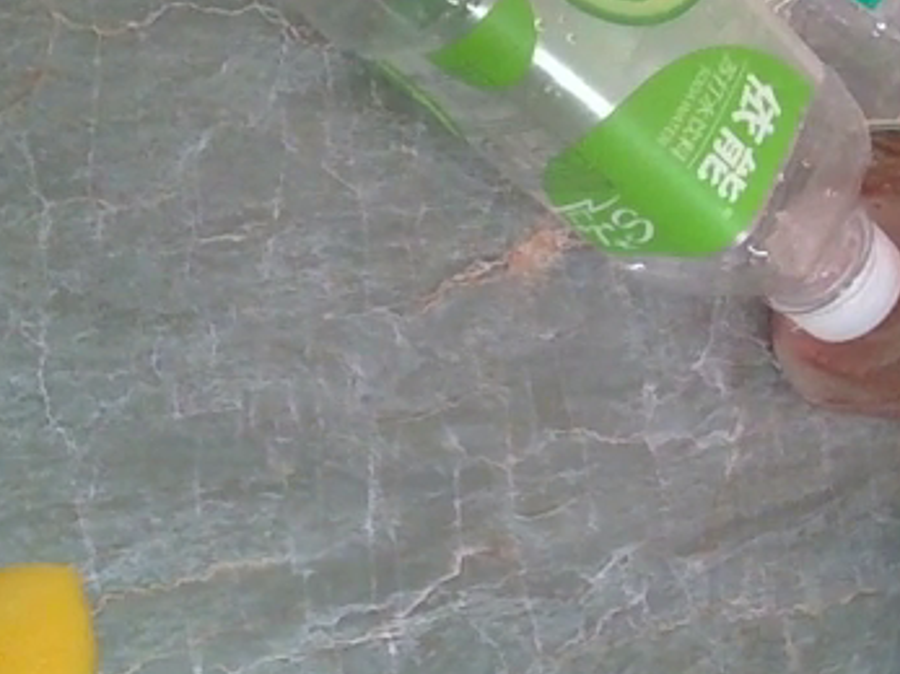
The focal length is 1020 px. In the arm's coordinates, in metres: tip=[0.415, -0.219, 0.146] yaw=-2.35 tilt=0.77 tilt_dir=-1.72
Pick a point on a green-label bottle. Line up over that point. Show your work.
Green-label bottle: at (600, 84)
Where the gripper would land: (177, 382)
Error right in the image ~ 0.059 m
Error up in the image ~ 0.055 m
Image right, in the arm's axes = (cos(yaw), sin(yaw)) = (cos(-2.35), sin(-2.35)) = (-0.703, -0.711)
Image up, in the arm's axes = (-sin(yaw), cos(yaw)) = (0.711, -0.703)
Move = error right * image right + error up * image up = 0.059 * (-0.703, -0.711) + 0.055 * (0.711, -0.703) = (-0.002, -0.081) m
Target = tip + move = (0.415, -0.219) + (-0.002, -0.081) = (0.413, -0.300) m
Distance to move = sqrt((-0.002)**2 + (-0.081)**2) = 0.081 m
Lined up already (within 0.02 m)? 0.081 >= 0.02, so no
